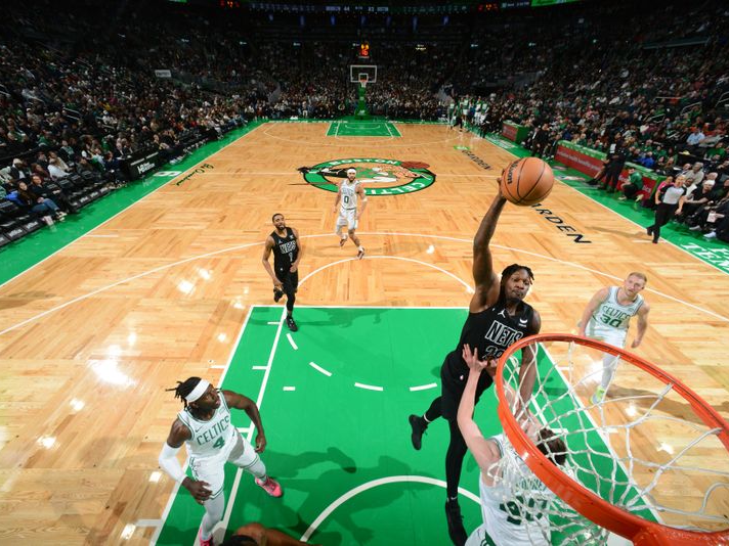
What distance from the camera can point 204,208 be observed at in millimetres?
11006

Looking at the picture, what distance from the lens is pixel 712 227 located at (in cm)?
988

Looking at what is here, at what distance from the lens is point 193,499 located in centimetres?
370

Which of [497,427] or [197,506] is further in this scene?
[497,427]

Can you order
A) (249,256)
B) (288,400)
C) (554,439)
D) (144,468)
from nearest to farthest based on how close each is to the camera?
1. (554,439)
2. (144,468)
3. (288,400)
4. (249,256)

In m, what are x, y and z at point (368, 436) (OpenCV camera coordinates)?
(0.04, 1.90, 4.36)

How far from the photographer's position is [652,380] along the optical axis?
536cm

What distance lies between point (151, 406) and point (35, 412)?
140 cm

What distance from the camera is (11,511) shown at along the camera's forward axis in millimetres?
3549

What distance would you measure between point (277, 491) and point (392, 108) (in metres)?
31.5

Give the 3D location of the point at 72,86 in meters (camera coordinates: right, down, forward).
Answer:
(-15.10, -9.64, 18.92)

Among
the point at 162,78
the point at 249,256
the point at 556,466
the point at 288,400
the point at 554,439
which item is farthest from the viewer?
the point at 162,78

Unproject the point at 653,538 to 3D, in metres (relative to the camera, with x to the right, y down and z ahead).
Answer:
(1.06, 0.98, 1.41)

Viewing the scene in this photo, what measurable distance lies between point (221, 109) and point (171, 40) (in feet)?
51.1

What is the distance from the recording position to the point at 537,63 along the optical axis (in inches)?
1374

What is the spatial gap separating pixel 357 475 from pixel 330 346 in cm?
213

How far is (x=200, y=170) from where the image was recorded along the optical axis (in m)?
14.9

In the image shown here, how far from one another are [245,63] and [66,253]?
3712 centimetres

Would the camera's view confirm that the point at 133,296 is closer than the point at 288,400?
No

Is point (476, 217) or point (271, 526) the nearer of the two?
point (271, 526)

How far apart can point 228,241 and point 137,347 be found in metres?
3.86

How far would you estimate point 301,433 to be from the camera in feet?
14.4

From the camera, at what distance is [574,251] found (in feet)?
29.0
